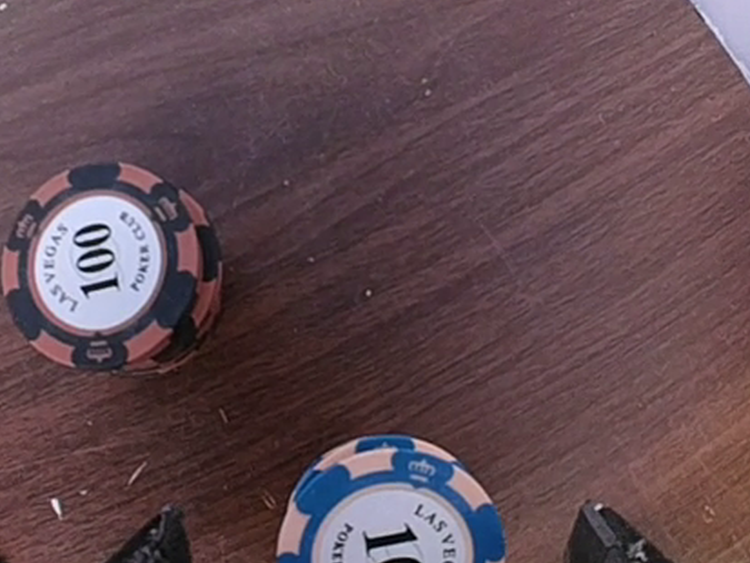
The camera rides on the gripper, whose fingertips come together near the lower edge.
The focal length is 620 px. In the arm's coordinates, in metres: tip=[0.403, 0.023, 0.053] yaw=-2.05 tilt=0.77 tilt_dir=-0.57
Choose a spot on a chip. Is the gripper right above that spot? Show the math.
Chip: at (393, 533)
Going straight down, the gripper lands at: (380, 538)
Error right in the image ≈ 0.002 m
Error up in the image ≈ 0.001 m
Image right, in the arm's axes = (cos(yaw), sin(yaw)) = (cos(-2.05), sin(-2.05)) = (-0.461, -0.887)
Image up, in the arm's axes = (-sin(yaw), cos(yaw)) = (0.887, -0.461)
Move = error right * image right + error up * image up = 0.002 * (-0.461, -0.887) + 0.001 * (0.887, -0.461) = (0.000, -0.002) m
New position = tip + move = (0.403, 0.023) + (0.000, -0.002) = (0.403, 0.021) m
Length of the move = sqrt(0.000^2 + (-0.002)^2) = 0.002 m
Lined up (within 0.02 m)? 0.002 < 0.02, so yes
